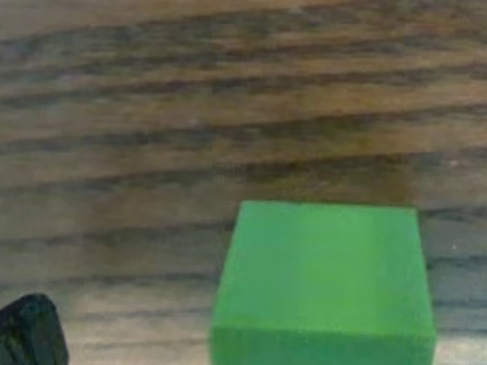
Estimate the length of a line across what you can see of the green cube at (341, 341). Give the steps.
True size ≈ 2.5 cm
Edge pixels: (209, 337), (433, 345)
Size in the image = √((433 − 209)² + (345 − 337)²) = 224 px
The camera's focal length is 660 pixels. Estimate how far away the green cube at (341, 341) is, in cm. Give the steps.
Distance from the camera = focal length × true size / size in the image = 660 × 2.5 / 224 = 7.4 cm
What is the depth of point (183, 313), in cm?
10.6
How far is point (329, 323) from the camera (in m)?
0.074
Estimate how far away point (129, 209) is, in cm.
9.7
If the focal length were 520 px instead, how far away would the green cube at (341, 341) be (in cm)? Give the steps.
Distance from the camera = focal length × true size / size in the image = 520 × 2.5 / 224 = 5.8 cm
